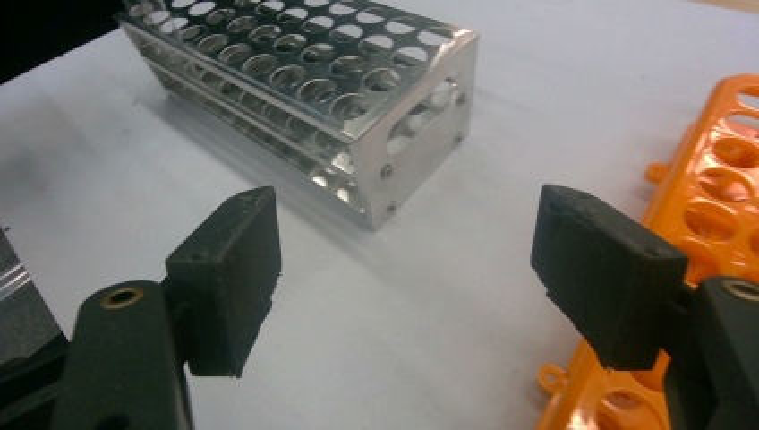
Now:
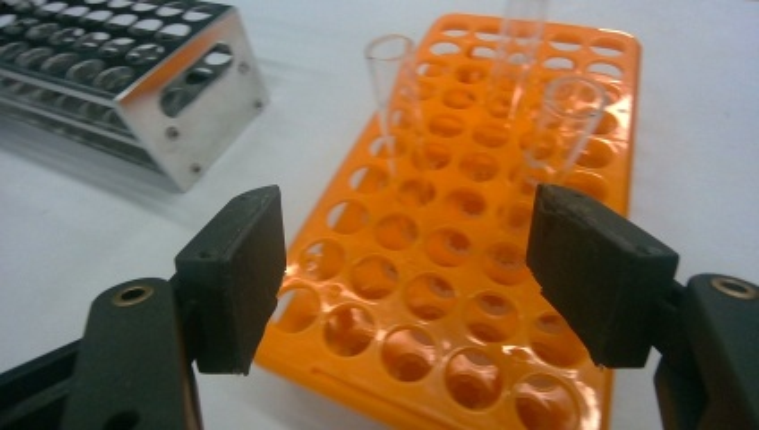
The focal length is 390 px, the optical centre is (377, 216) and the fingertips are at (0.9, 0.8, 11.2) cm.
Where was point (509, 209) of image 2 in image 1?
out of view
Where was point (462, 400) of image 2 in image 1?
out of view
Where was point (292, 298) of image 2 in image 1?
out of view
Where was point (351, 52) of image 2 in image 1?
[577, 93]
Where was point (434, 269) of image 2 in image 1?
out of view
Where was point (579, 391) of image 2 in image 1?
out of view
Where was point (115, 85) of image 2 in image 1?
[345, 113]
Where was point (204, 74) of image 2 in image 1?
[423, 103]
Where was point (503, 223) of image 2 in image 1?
out of view
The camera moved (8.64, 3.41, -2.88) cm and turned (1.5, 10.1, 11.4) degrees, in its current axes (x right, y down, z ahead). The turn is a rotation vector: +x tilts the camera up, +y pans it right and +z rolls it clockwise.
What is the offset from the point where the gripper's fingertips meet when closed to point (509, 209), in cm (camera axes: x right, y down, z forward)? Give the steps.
Same point in image 1: out of view, so can't triangulate
Estimated depth ≈ 15.9 cm
Right of the camera = (x - centre x) × depth / focal length = (509 - 377) × 15.9 / 390 = 5.4 cm
Down from the camera = (y - centre y) × depth / focal length = (209 - 216) × 15.9 / 390 = -0.3 cm
Offset = (right, down, depth) - fingertips = (5.4, -0.3, 15.9) - (0.9, 0.8, 11.2) = (4.5, -1.1, 4.7) cm
Between the fingers? no
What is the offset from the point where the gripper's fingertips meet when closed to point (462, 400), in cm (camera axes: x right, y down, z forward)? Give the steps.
Same point in image 1: out of view, so can't triangulate
Estimated depth ≈ 12.4 cm
Right of the camera = (x - centre x) × depth / focal length = (462 - 377) × 12.4 / 390 = 2.7 cm
Down from the camera = (y - centre y) × depth / focal length = (400 - 216) × 12.4 / 390 = 5.9 cm
Offset = (right, down, depth) - fingertips = (2.7, 5.9, 12.4) - (0.9, 0.8, 11.2) = (1.8, 5.1, 1.2) cm
Between the fingers? no
